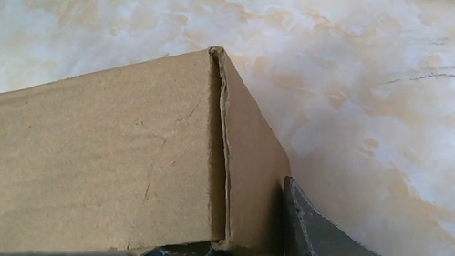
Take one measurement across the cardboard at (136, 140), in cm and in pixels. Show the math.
Actual span ≈ 4.9 cm
Endpoints: (136, 65), (136, 248)
Span in pixels = 248 - 65 = 183 px
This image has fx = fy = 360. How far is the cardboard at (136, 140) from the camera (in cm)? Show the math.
Distance from the camera = focal length · actual span / span in pixels = 360 · 4.9 / 183 = 9.6 cm
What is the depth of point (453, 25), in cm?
17.6
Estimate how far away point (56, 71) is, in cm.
22.5
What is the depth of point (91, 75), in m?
0.10
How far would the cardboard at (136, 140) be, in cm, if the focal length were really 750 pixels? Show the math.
Distance from the camera = focal length · actual span / span in pixels = 750 · 4.9 / 183 = 20.1 cm
